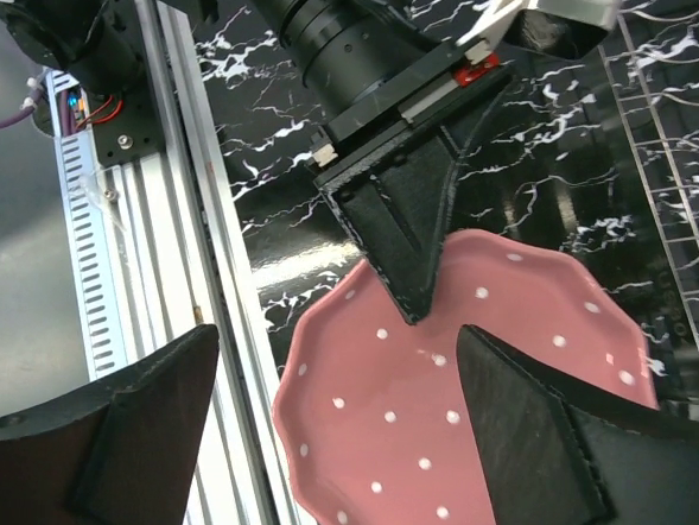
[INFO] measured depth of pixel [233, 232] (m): 0.433
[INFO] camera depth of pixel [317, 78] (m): 0.227
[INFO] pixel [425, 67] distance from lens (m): 0.202
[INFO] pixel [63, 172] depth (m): 0.475
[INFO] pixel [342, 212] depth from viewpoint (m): 0.218
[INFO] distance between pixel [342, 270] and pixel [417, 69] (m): 0.229
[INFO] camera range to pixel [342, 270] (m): 0.410
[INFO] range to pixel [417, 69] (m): 0.203
